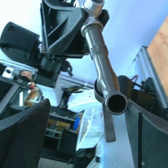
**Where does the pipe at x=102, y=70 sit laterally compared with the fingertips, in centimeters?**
1.5 cm right

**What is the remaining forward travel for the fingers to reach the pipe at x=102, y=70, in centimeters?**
2.5 cm

